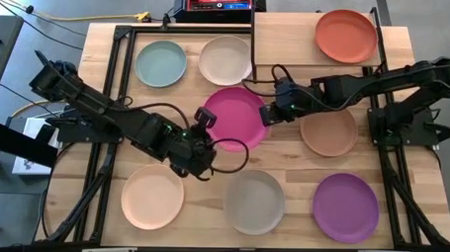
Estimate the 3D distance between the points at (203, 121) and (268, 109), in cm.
16.7
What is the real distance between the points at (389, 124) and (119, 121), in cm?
73.2
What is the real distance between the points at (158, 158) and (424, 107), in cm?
66.7
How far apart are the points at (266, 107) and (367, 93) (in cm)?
24.1
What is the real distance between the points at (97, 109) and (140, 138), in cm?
10.6
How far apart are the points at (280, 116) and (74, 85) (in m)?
0.492
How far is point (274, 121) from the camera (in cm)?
80.2
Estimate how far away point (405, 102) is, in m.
0.857
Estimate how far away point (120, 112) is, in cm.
63.4
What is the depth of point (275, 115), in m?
0.810
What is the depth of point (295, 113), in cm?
81.0
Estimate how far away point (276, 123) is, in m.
0.810
